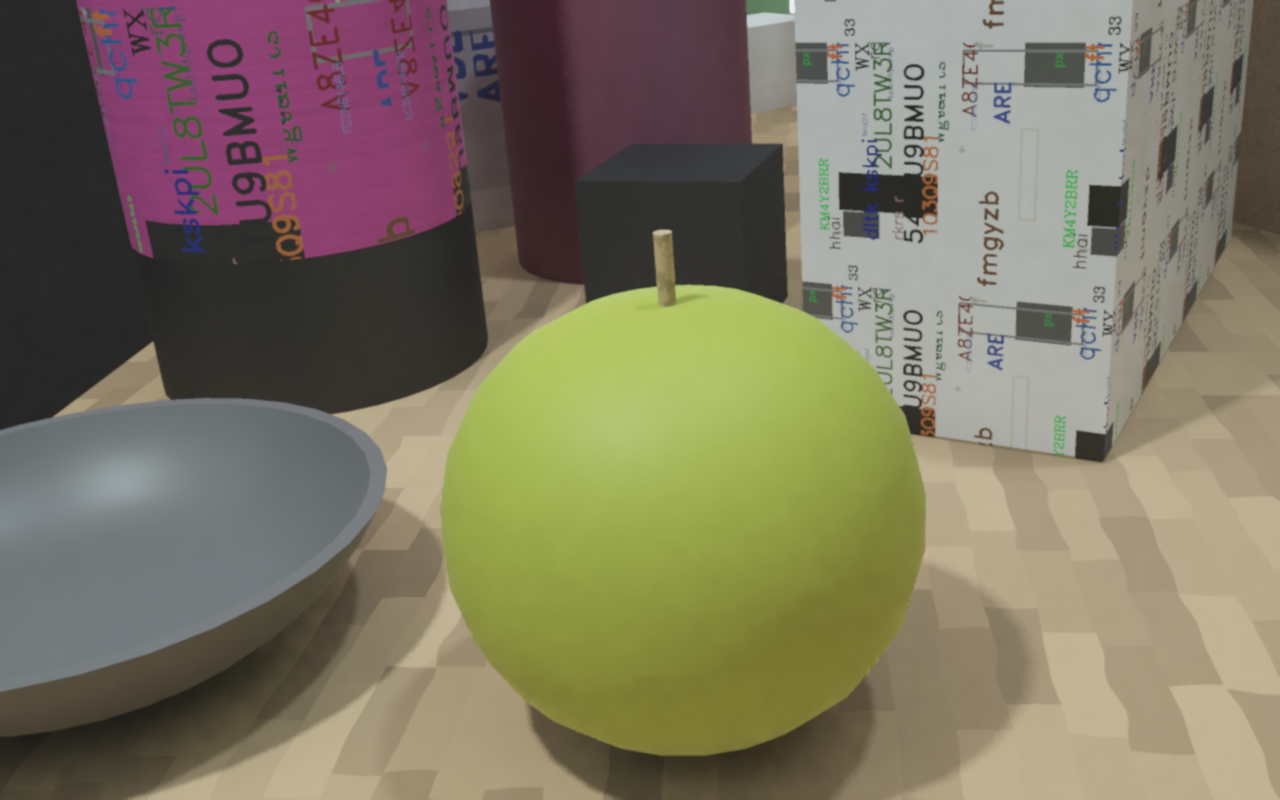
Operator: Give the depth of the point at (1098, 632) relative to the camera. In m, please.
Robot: ~0.217 m
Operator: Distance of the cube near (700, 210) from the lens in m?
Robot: ~0.339 m
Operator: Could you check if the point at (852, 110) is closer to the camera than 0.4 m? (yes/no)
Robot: Yes
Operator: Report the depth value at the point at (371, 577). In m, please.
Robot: ~0.252 m
